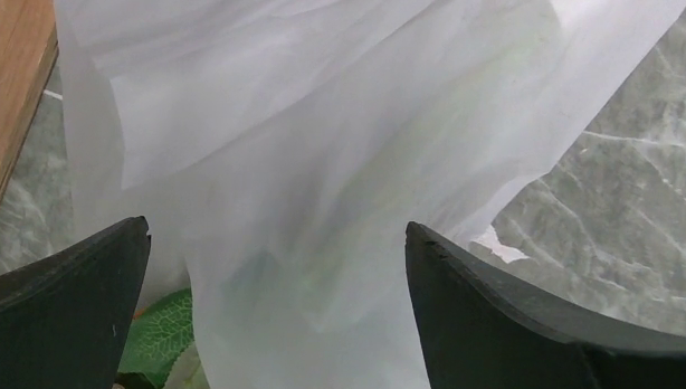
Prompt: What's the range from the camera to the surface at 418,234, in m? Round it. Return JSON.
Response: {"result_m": 0.14}

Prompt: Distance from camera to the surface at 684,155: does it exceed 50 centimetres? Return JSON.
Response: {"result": false}

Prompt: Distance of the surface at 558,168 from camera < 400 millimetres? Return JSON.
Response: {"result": true}

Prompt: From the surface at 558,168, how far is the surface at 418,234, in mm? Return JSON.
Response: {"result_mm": 189}

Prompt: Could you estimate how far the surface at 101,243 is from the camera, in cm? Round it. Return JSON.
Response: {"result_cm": 11}

